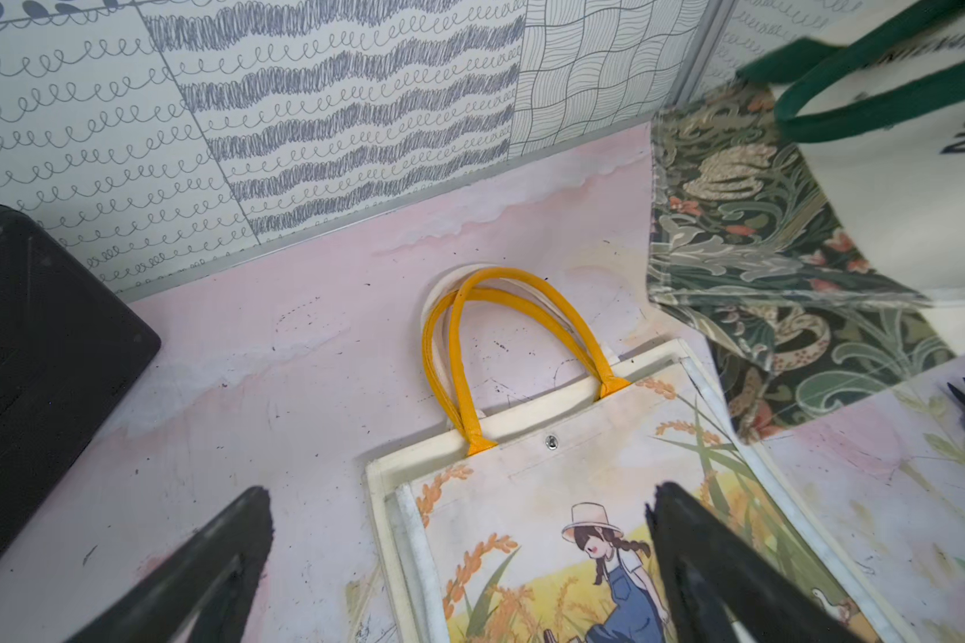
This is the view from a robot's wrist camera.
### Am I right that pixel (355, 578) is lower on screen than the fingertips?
Yes.

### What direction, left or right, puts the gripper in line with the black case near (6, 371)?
Left.

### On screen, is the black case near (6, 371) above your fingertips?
Yes.

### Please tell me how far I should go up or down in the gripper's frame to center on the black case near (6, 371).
95 mm down.

